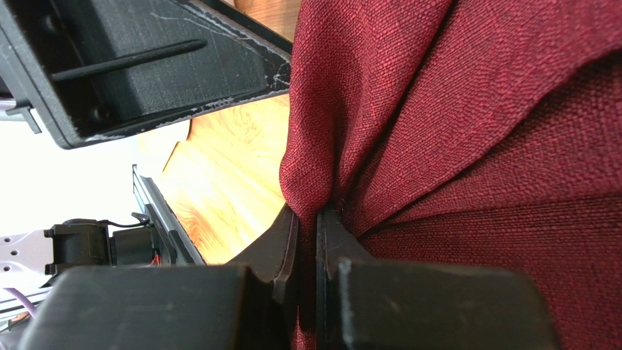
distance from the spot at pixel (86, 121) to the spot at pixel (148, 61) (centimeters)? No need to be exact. 3 cm
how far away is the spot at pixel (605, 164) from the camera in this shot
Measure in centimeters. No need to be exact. 7 cm
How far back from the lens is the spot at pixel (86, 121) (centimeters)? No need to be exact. 11 cm
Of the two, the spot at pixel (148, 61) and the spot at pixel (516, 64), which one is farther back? the spot at pixel (148, 61)
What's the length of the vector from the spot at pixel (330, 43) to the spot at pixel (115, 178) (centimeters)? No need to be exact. 79 cm
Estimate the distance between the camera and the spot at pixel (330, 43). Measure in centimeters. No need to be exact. 11 cm
